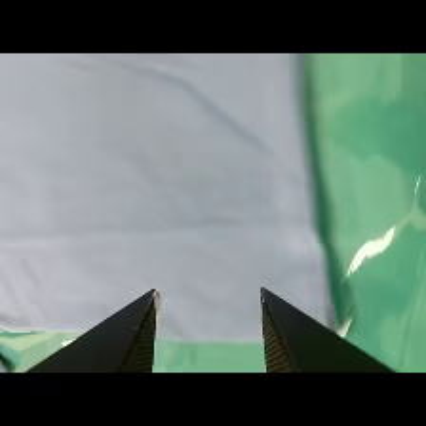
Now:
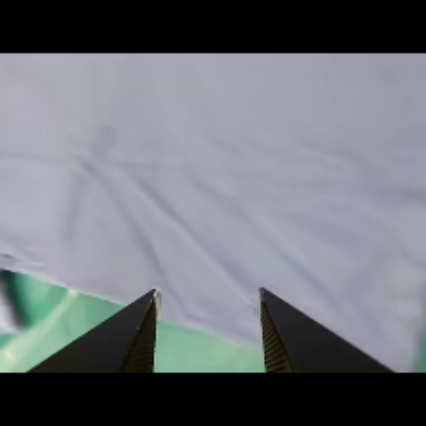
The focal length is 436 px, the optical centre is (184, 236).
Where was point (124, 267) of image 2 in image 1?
[16, 235]
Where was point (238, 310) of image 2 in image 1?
[128, 260]
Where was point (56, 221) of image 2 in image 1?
out of view
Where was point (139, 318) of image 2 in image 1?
on the gripper
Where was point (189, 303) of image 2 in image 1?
[83, 260]
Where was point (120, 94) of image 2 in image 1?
out of view
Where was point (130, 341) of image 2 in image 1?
on the gripper
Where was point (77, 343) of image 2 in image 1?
on the gripper
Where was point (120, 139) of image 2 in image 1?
out of view
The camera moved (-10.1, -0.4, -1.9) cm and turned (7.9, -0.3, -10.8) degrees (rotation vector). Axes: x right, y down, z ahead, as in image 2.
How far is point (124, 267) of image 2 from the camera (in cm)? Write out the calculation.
Match in image 1: (16, 235)
Lens distortion: small
Without the rotation = (16, 235) rotated by (-7.9, 0.3, 10.8) degrees = (15, 264)
Shift in x = 15 − 124 = -109 px
Pixels from centre = 15 − 184 = -169 px
Depth = (focal length × move right − pixels from centre × move ahead) ÷ shift = (436 × (-10.1) − (-169) × (-1.9)) ÷ (-109) = (-4403.6 − 321.1) ÷ (-109) = -4724.7 ÷ (-109) = 43.3 cm
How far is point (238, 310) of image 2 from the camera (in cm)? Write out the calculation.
Match in image 1: (128, 260)
Lens distortion: small
Without the rotation = (128, 260) rotated by (-7.9, 0.3, 10.8) degrees = (120, 310)
Shift in x = 120 − 238 = -118 px
Pixels from centre = 120 − 184 = -64 px
Depth = (focal length × move right − pixels from centre × move ahead) ÷ shift = (436 × (-10.1) − (-64) × (-1.9)) ÷ (-118) = (-4403.6 − 121.6) ÷ (-118) = -4525.2 ÷ (-118) = 38.3 cm
